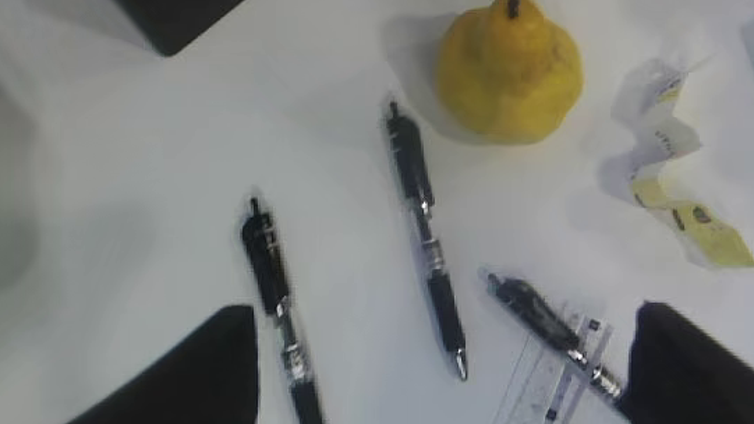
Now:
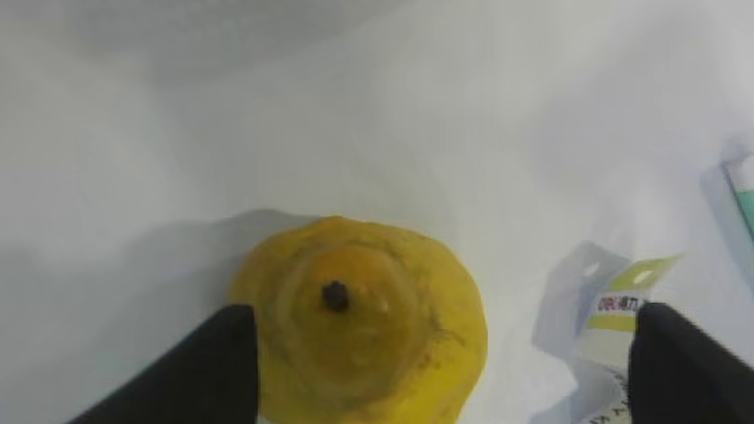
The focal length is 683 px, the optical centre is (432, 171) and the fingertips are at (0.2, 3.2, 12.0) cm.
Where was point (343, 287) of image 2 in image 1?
[517, 1]
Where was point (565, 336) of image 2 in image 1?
[633, 115]
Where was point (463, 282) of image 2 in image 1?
[572, 44]
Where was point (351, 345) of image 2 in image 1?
[517, 37]
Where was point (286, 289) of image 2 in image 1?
[482, 17]
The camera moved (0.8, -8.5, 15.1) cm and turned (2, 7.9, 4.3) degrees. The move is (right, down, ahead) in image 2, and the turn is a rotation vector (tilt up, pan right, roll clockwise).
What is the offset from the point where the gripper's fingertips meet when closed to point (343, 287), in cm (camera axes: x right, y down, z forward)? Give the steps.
Same point in image 1: (517, 1)
Lens distortion: small
With the camera's turn undone = (517, 1) rotated by (-2, -7.9, -4.3) degrees = (410, 25)
Shift in y = 25 - 287 = -262 px
Pixels from centre = 25 - 171 = -146 px
Depth = (focal length * move down - pixels from centre * move ahead) / shift = (683 * (-8.5) - (-146) * 15.1) / (-262) = (-5805.5 - (-2204.6)) / (-262) = -3600.9 / (-262) = 13.7 cm
Right of the camera = (x - centre x) * depth / focal length = (343 - 432) * 13.7 / 683 = -1.8 cm
Down from the camera = (y - centre y) * depth / focal length = (287 - 171) * 13.7 / 683 = 2.3 cm
From the fingertips = (right, down, depth) - fingertips = (-1.8, 2.3, 13.7) - (0.2, 3.2, 12.0) = (-2.0, -0.9, 1.7) cm
Would closing now pinch that exact spot? no
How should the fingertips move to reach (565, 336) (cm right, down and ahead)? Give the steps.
Same point in image 1: (633, 115)
Lens distortion: small
With the camera's turn undone = (633, 115) rotated by (-2, -7.9, -4.3) degrees = (530, 129)
Shift in y = 129 - 336 = -207 px
Pixels from centre = 129 - 171 = -42 px
Depth = (focal length * move down - pixels from centre * move ahead) / shift = (683 * (-8.5) - (-42) * 15.1) / (-207) = (-5805.5 - (-634.2)) / (-207) = -5171.3 / (-207) = 25.0 cm
Right of the camera = (x - centre x) * depth / focal length = (565 - 432) * 25.0 / 683 = 4.9 cm
Down from the camera = (y - centre y) * depth / focal length = (336 - 171) * 25.0 / 683 = 6.0 cm
From the fingertips = (right, down, depth) - fingertips = (4.9, 6.0, 25.0) - (0.2, 3.2, 12.0) = (4.7, 2.8, 13.0) cm
Would closing now pinch that exact spot? no
